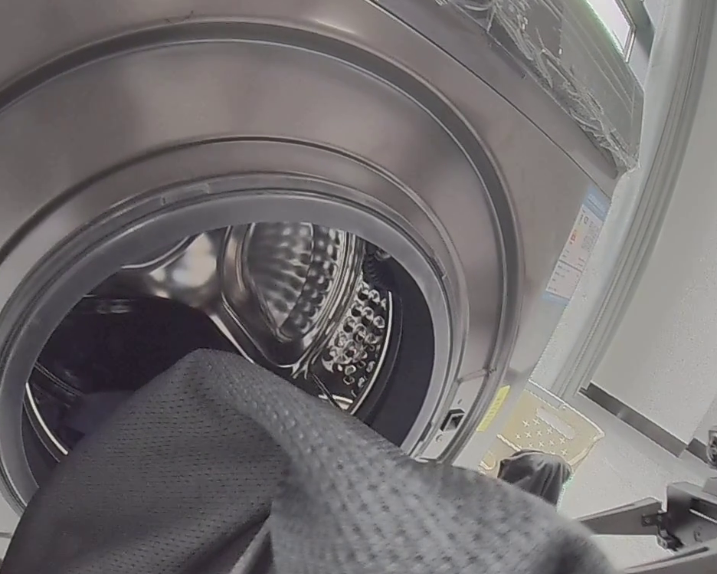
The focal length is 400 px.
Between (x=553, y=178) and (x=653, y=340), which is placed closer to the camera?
(x=553, y=178)

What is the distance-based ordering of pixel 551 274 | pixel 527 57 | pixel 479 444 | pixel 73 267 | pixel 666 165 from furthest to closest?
pixel 666 165 → pixel 479 444 → pixel 551 274 → pixel 527 57 → pixel 73 267

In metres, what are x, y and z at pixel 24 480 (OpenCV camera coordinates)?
(-0.186, 0.111, 0.165)

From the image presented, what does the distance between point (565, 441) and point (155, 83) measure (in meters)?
1.02

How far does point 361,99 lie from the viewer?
0.615 feet

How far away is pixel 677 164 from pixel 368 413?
2.46 metres

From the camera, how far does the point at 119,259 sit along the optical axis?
0.506 ft

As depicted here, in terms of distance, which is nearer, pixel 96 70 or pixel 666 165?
pixel 96 70

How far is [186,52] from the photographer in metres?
0.14

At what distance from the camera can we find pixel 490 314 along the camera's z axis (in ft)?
1.05

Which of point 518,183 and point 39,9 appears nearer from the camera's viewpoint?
point 39,9

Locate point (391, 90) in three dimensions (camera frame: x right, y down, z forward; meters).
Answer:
(0.018, -0.100, 0.191)

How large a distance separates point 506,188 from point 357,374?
232 millimetres

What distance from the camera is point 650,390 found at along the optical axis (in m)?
1.96

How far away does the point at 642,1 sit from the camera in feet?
5.02

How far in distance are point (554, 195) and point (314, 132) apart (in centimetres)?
20.7

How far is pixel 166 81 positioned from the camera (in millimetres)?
139

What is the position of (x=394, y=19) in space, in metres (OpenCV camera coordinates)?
(0.019, -0.128, 0.168)

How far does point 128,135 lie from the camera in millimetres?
141

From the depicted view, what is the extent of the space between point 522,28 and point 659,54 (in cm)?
217.0

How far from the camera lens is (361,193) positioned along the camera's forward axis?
0.687ft

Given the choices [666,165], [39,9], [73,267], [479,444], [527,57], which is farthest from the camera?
[666,165]

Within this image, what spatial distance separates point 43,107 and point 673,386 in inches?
103.92
